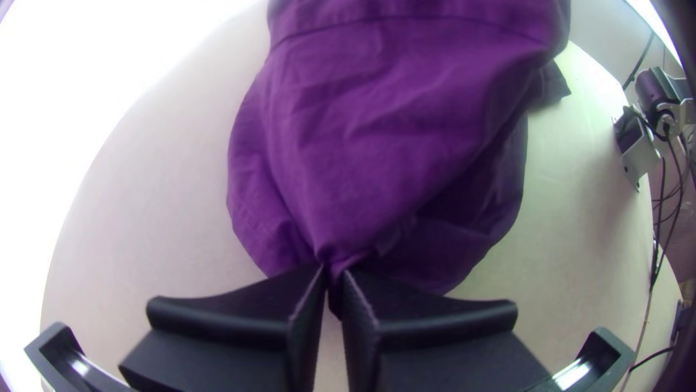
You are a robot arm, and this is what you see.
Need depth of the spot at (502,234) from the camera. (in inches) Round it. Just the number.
5

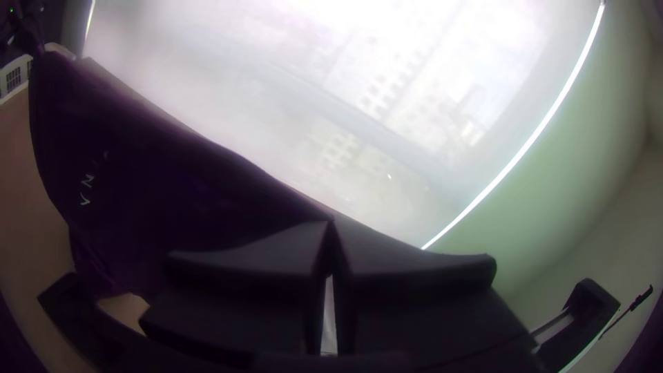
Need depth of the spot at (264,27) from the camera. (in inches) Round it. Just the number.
23

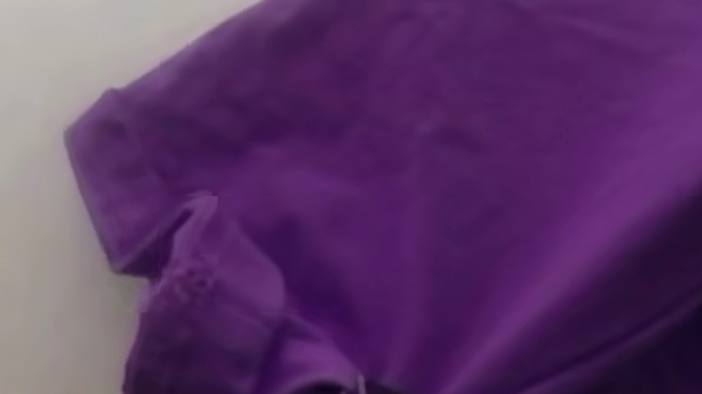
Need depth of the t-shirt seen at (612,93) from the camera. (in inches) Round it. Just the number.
6

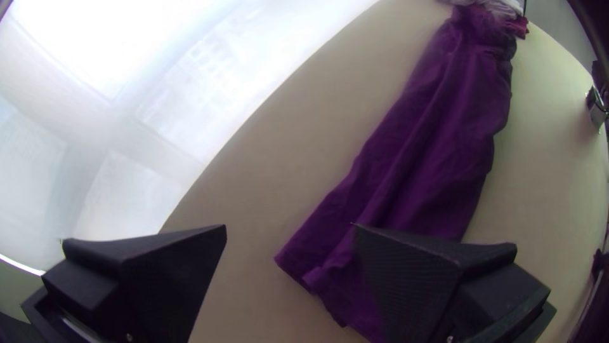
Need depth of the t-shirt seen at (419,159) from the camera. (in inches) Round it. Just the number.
9

